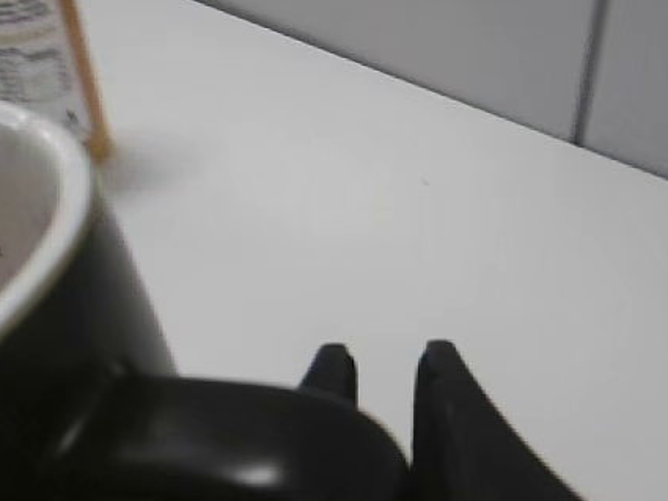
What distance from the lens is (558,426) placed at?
0.218 m

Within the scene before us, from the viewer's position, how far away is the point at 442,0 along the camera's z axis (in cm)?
35.6

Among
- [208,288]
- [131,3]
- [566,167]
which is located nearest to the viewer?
[208,288]

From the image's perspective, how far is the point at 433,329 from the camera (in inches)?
9.83

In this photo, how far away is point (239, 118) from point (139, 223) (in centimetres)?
8.6

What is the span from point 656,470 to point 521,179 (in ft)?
0.467

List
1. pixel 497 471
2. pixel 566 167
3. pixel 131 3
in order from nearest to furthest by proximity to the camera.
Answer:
pixel 497 471
pixel 566 167
pixel 131 3

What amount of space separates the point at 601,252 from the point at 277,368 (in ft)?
0.415

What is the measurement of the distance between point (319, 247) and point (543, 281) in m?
0.082

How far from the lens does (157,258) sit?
0.283 metres

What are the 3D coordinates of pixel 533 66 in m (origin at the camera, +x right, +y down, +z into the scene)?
(0.090, -0.083, 0.340)

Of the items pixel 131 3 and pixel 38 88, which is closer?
pixel 38 88

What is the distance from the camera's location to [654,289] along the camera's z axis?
0.260 meters

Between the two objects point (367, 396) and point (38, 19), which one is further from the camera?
point (38, 19)

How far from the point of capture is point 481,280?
267mm

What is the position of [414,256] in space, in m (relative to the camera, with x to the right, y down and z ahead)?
(0.029, 0.002, 0.279)

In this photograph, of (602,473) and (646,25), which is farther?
(646,25)

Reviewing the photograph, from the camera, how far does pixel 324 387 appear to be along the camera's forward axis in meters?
0.101

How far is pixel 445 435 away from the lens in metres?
0.089

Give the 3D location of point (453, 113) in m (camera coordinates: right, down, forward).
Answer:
(0.056, -0.065, 0.360)

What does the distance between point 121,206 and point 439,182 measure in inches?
4.97

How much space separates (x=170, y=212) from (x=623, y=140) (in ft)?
0.635

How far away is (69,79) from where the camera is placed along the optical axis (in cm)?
30.1
